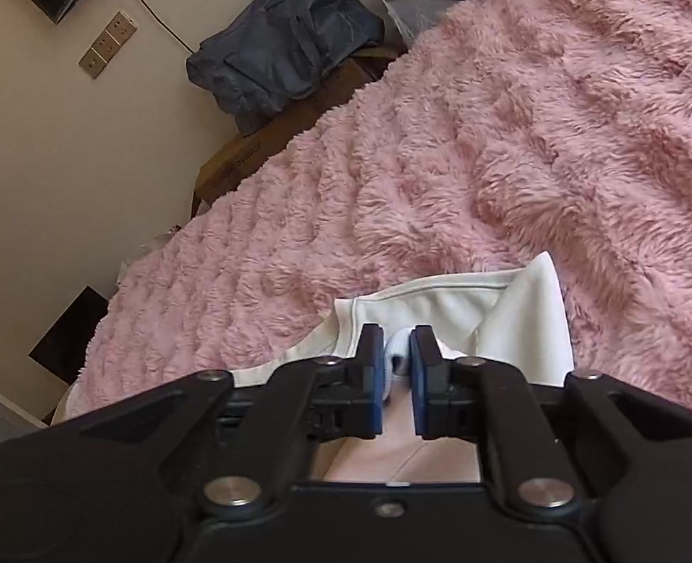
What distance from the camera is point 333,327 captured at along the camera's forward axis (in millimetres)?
448

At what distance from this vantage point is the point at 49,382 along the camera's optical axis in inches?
100.34

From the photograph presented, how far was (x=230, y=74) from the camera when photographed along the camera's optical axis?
1.361 meters

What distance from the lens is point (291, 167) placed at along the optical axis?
0.814 m

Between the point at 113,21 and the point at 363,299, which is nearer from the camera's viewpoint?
the point at 363,299

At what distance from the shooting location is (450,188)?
1.451 feet

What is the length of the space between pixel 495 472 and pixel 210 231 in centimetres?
84.8

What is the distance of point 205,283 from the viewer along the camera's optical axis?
29.76 inches

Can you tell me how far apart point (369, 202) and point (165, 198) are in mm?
1558

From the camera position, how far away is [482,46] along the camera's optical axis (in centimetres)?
57.7

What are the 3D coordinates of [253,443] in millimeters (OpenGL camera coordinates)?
(-13, -23, -72)

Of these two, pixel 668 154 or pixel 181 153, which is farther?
pixel 181 153

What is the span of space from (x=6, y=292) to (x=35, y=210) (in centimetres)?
56.1

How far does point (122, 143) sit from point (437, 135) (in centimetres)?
155.2

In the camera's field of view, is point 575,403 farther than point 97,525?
Yes

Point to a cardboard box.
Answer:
(245,161)

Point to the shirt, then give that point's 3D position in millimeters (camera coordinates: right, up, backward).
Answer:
[457, 310], at (77, -21, -363)

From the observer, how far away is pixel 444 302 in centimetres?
37.2

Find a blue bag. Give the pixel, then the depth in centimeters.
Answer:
(288, 40), 133.8 centimeters

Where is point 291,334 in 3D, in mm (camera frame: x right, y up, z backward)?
(-52, -52, -507)
